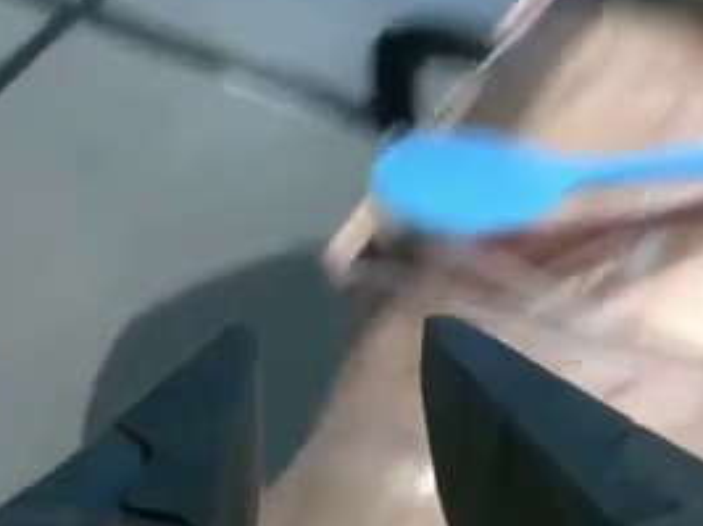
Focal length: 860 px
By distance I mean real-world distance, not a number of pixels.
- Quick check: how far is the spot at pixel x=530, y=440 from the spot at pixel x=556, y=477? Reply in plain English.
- Straight line: 0.005 meters.
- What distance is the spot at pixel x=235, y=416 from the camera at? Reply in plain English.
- Its depth is about 0.078 meters.
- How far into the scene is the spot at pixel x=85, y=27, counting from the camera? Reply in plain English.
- It's roughly 1.947 meters from the lens.
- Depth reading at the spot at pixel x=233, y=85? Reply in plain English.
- Approximately 1.778 meters.
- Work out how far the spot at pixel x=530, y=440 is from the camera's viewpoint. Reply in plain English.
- Somewhere near 0.075 meters.
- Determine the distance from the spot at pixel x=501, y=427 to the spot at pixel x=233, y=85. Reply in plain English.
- Just about 1.763 meters.
